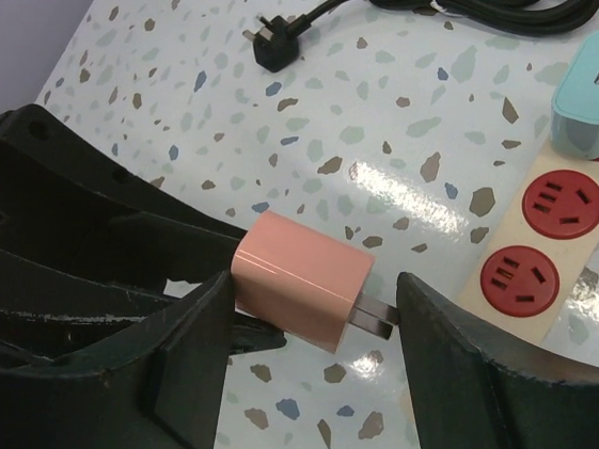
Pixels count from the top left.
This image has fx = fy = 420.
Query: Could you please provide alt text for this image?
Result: A black robotic gripper holds a pink block with a metal prong above a speckled surface, near a strip with red sockets.
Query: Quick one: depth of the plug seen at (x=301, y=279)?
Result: 13.9 cm.
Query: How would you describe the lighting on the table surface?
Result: Bright, with glossy reflected highlights.
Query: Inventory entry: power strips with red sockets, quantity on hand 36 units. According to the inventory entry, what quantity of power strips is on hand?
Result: The inventory entry lists 36 units on hand.
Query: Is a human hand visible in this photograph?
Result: No, there is no human hand visible in the photograph.
